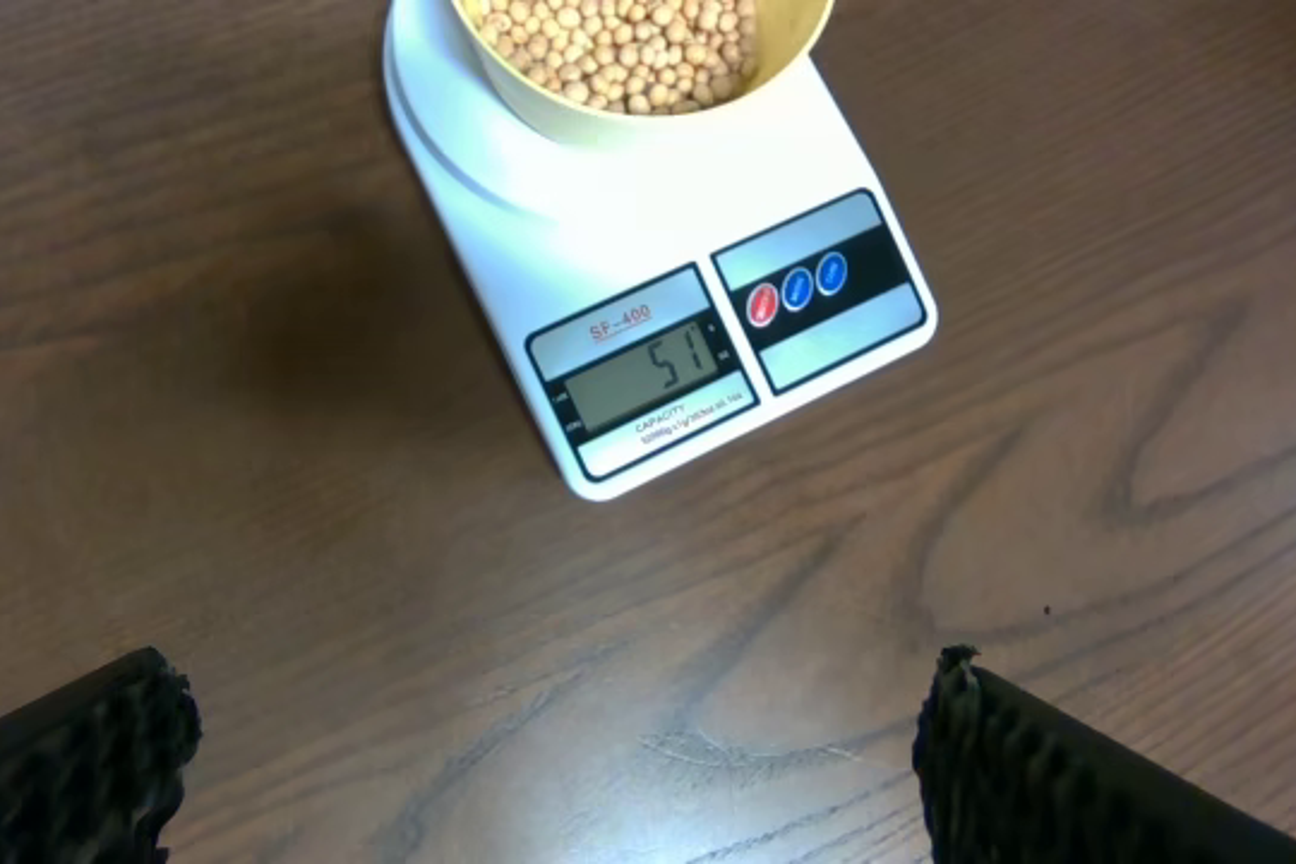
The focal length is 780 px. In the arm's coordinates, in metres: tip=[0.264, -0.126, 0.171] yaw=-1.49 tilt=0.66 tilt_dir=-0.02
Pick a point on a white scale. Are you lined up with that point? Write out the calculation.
White scale: pixel (694, 274)
Spot straight below the gripper: (519, 634)
Gap right in the image ≈ 0.057 m
Gap up in the image ≈ 0.124 m
Image right, in the arm's axes = (cos(yaw), sin(yaw)) = (cos(-1.49), sin(-1.49)) = (0.081, -0.997)
Image up, in the arm's axes = (-sin(yaw), cos(yaw)) = (0.997, 0.081)
Move = gap right × image right + gap up × image up = 0.057 × (0.081, -0.997) + 0.124 × (0.997, 0.081) = (0.128, -0.047) m
New position = tip + move = (0.264, -0.126) + (0.128, -0.047) = (0.392, -0.173) m
Distance to move = √(0.128² + (-0.047)²) = 0.136 m
Lined up (within 0.02 m)? 0.136 ≥ 0.02, so no
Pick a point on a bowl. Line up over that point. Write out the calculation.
Bowl: pixel (546, 106)
Spot straight below the gripper: (519, 634)
Gap right in the image ≈ 0.001 m
Gap up in the image ≈ 0.153 m
Image right, in the arm's axes = (cos(yaw), sin(yaw)) = (cos(-1.49), sin(-1.49)) = (0.081, -0.997)
Image up, in the arm's axes = (-sin(yaw), cos(yaw)) = (0.997, 0.081)
Move = gap right × image right + gap up × image up = 0.001 × (0.081, -0.997) + 0.153 × (0.997, 0.081) = (0.153, 0.011) m
New position = tip + move = (0.264, -0.126) + (0.153, 0.011) = (0.417, -0.115) m
Distance to move = √(0.153² + 0.011²) = 0.153 m
Lined up before the move (within 0.02 m)? 0.153 ≥ 0.02, so no
